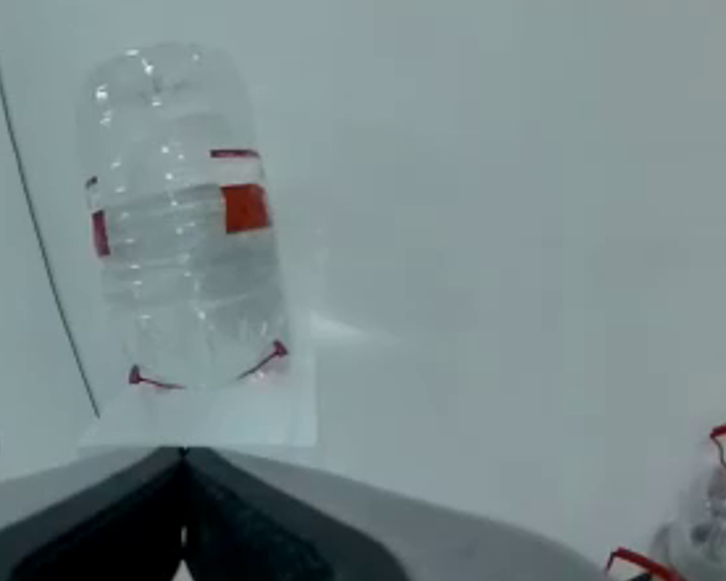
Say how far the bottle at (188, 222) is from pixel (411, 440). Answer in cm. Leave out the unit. 57.4
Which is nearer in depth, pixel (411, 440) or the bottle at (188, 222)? bottle at (188, 222)
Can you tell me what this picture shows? A clear plastic bottle-like object with red markings is on a pale surface in front of a dark gripper, with part of another clear and red object at the lower right edge.
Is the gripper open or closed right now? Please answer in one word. Closed
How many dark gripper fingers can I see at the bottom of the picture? Two fingers
